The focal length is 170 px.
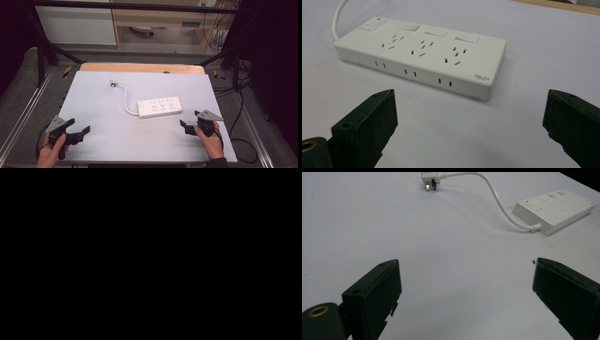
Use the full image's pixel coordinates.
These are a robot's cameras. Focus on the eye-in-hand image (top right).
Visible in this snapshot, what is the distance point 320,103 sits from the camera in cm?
18.3

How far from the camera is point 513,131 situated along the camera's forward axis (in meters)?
0.149

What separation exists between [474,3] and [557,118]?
0.331 metres

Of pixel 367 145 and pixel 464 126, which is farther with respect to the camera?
pixel 464 126

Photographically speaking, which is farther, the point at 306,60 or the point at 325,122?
the point at 306,60

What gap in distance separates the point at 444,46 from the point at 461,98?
0.227 ft

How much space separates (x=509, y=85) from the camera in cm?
18.8

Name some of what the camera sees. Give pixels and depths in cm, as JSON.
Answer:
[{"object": "strip", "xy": [422, 54], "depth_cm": 19.5}]

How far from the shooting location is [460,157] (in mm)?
136

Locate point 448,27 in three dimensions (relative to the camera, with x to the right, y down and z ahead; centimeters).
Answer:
(-0.3, -9.8, 28.8)

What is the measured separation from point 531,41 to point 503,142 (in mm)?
173

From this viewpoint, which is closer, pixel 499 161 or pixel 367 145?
pixel 367 145

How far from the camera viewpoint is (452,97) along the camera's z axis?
0.590 feet

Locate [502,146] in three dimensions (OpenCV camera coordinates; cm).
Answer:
(4.3, 5.3, 14.0)

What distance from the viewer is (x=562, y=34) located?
25.6 cm

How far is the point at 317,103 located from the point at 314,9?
11.90 inches

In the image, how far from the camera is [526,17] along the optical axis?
29.8 centimetres

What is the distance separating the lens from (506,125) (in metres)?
0.153
